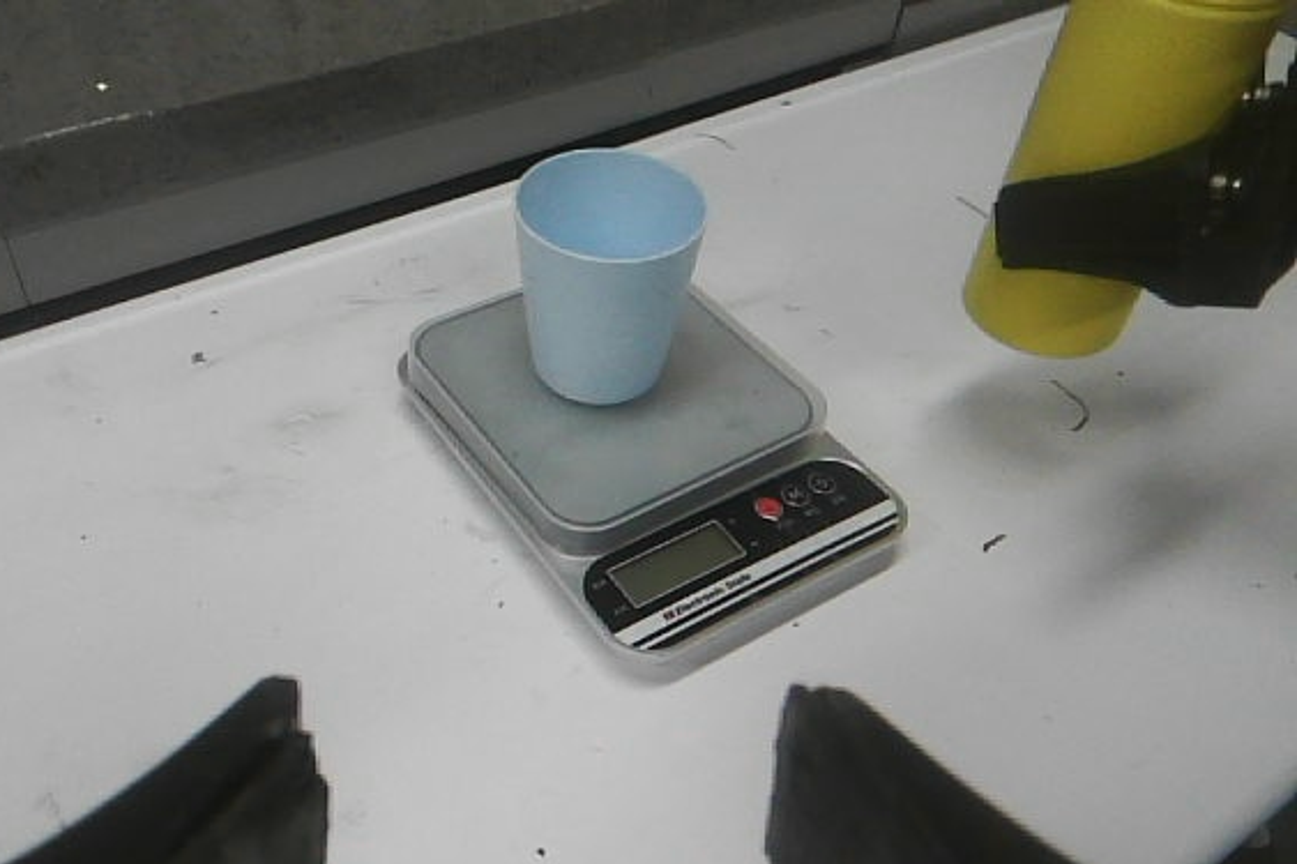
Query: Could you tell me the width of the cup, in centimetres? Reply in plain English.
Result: About 6.4 cm.
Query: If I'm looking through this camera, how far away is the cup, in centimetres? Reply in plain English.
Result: That's 46.4 cm.
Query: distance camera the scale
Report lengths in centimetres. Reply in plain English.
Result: It's about 45.8 cm away.
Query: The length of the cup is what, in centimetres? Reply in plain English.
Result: I make the cup about 10.1 cm.
